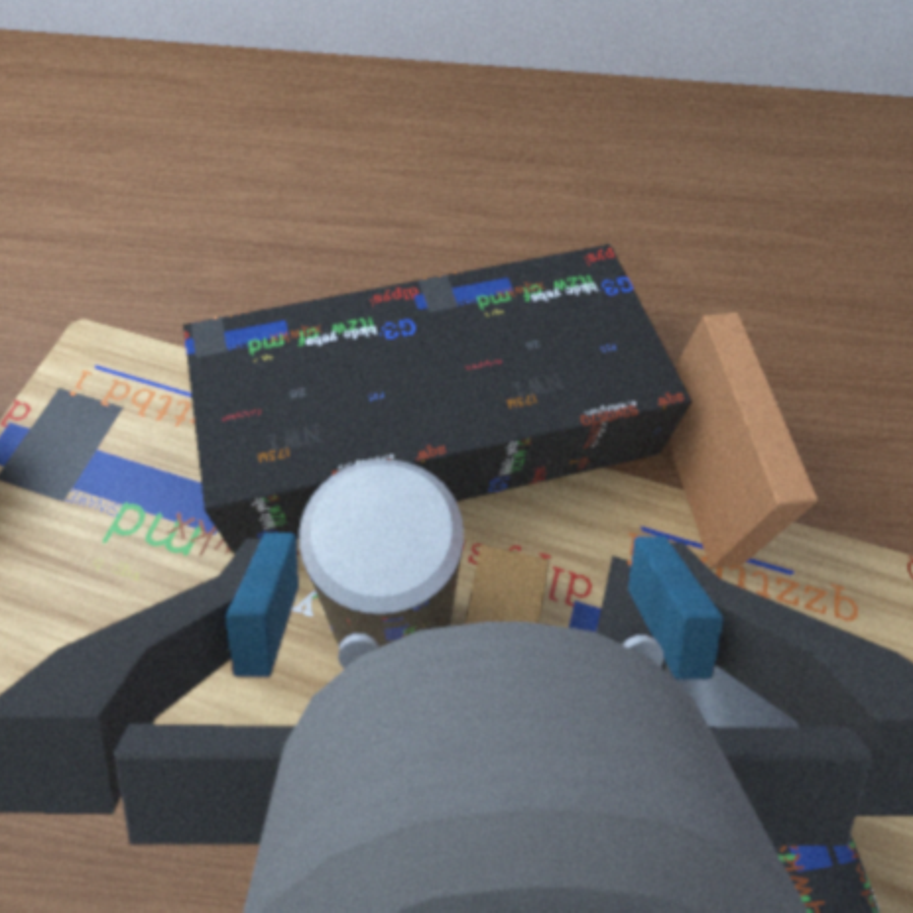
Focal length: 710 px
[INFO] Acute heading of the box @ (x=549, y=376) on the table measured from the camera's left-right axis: 16 degrees
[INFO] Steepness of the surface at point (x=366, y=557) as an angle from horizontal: 0 degrees
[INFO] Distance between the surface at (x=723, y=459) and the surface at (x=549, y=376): 90 millimetres
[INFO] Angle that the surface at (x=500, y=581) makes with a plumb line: 90 degrees
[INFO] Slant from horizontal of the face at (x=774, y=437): 0 degrees
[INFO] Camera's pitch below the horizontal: 62 degrees
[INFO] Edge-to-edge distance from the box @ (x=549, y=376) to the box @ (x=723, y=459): 7 millimetres
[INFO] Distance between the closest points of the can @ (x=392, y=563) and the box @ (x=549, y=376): 33 millimetres
